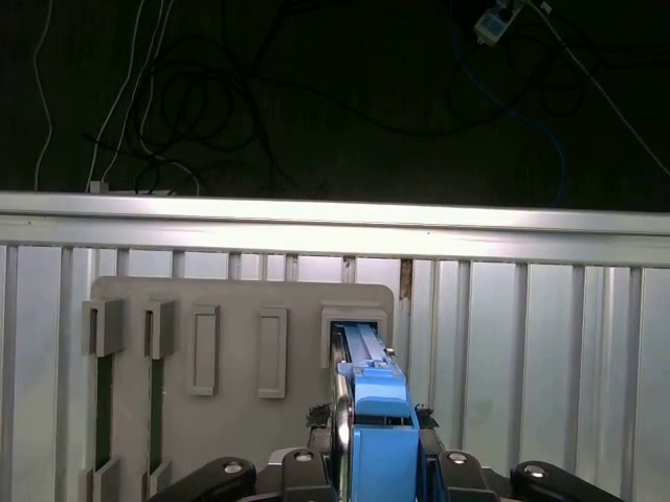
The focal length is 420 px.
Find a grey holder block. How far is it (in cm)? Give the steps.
Pixel: (273, 329)
Endpoints: (270, 398), (273, 308)
Span in pixels = √((273 - 270)² + (398 - 308)²) = 90 px
True span ≈ 5.9 cm
Depth = focal length · true span / span in pixels = 420 · 5.9 / 90 = 27.5 cm
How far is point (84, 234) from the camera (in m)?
0.290
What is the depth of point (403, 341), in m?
0.289
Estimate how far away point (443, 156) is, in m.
1.122
